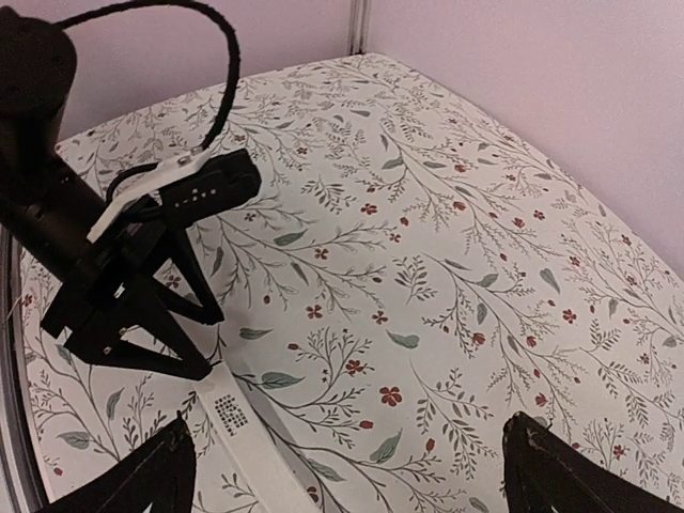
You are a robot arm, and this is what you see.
| camera-to-surface at (95, 140) distance | 45cm |
| point-to-point distance the surface at (144, 332)–the remote control at (241, 428) | 13cm |
| depth of the remote control at (241, 428) | 21cm |
| measured distance the surface at (201, 430) to the surface at (104, 103) | 57cm |
| 3D distance between the surface at (190, 25) and the surface at (565, 50) | 60cm |
| distance to the surface at (373, 181) minus distance to the surface at (201, 430) | 18cm |
